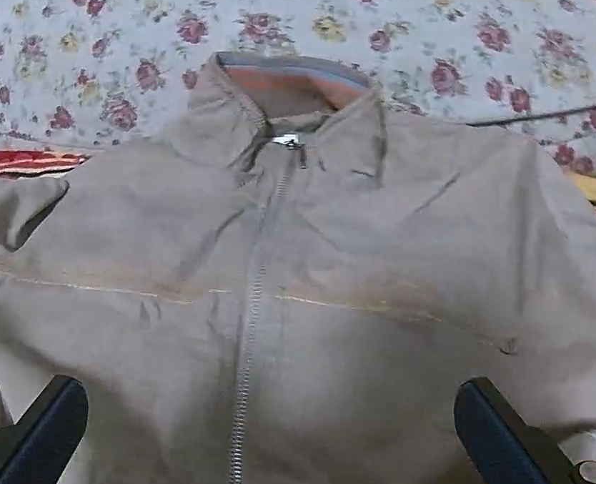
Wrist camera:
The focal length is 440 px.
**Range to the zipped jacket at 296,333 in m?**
0.220 m

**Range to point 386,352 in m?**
0.213 m

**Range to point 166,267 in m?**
0.249 m

